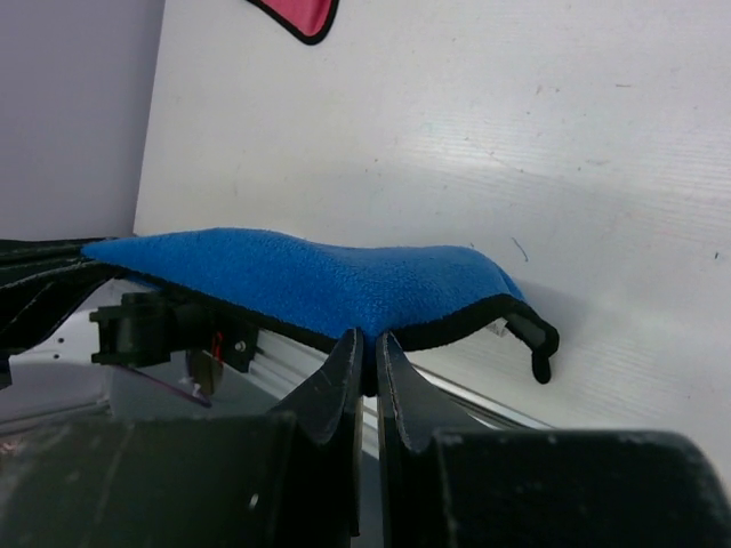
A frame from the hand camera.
In camera coordinates, pixel column 334, row 222 has a depth of 0.51 meters.
Between pixel column 75, row 58 and pixel column 400, row 112, the one closer to the camera is pixel column 400, row 112.
Between pixel column 59, row 516 and pixel column 631, row 89, the more distant from the lens is pixel column 631, row 89.
The distance from the camera to pixel column 255, row 160 is 0.59 meters.
